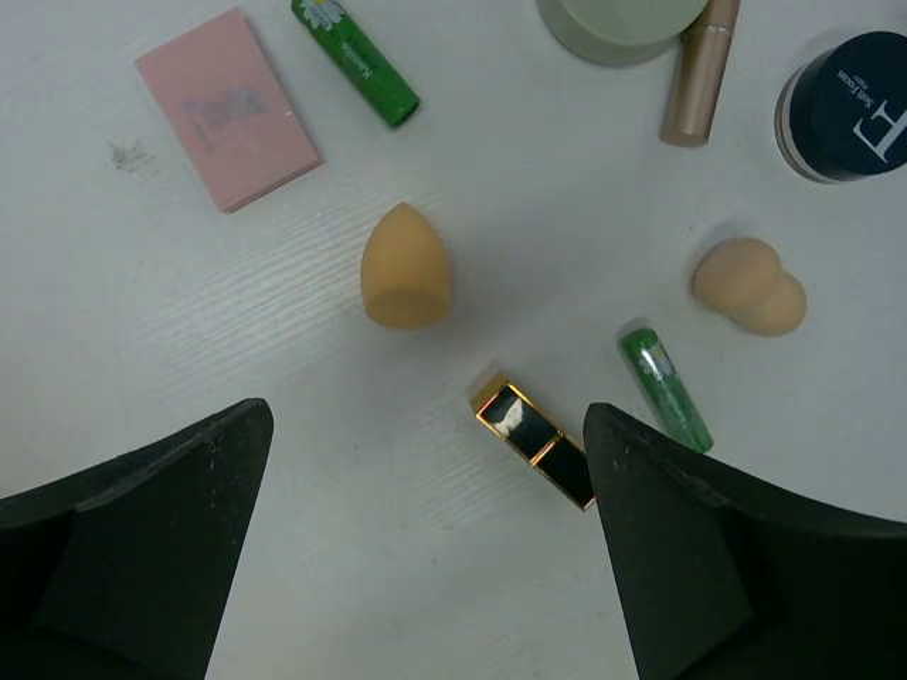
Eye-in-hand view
(1) After trading the spots of the peach egg-shaped sponge and the pink square compact, which way would the peach egg-shaped sponge have moved in the picture, right or left?
A. left
B. right
Solution: A
(2) From the camera's view, does putting your hand on the left side of the gold-black tube located at [537, 441] and pushing move the gold-black tube located at [537, 441] toward the pink square compact?
A. yes
B. no
Solution: B
